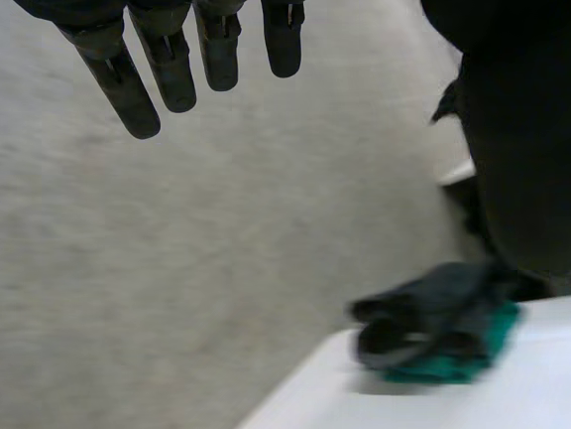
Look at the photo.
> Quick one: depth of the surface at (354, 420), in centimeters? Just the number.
54.2
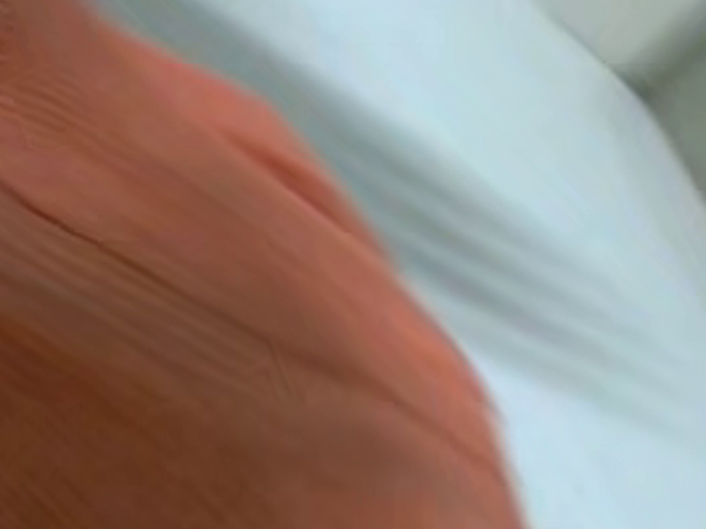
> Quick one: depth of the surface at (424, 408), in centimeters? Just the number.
29.8
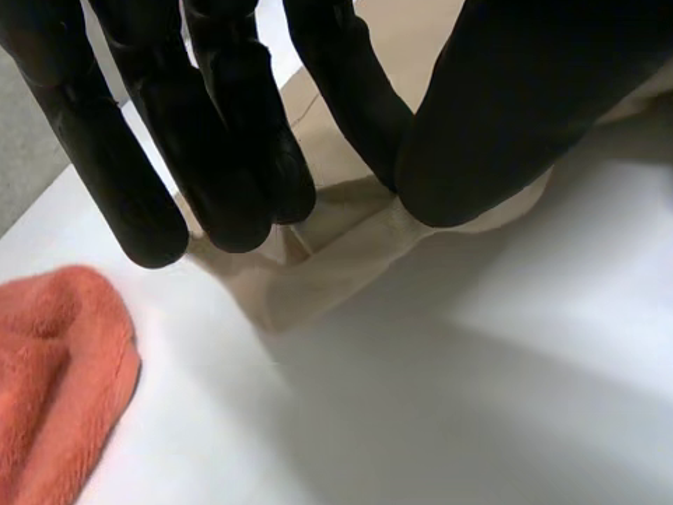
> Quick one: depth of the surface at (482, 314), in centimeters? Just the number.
18.7
